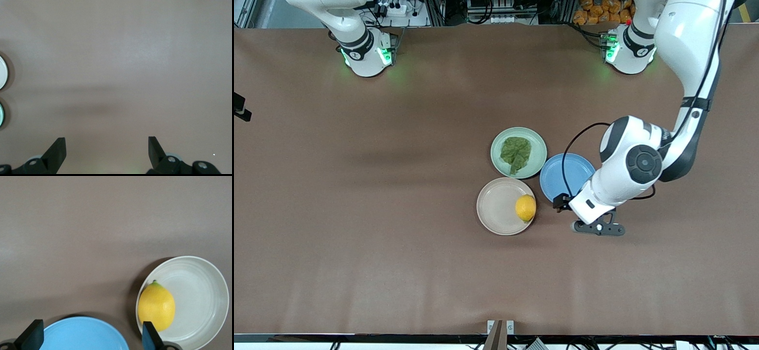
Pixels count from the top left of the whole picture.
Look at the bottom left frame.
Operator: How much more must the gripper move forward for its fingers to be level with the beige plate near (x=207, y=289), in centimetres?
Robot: 18 cm
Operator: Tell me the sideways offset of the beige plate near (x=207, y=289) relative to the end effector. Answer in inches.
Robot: right: 9 in
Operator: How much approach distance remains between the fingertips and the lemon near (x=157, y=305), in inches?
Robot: 5 in
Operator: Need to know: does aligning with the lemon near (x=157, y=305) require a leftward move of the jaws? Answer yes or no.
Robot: no
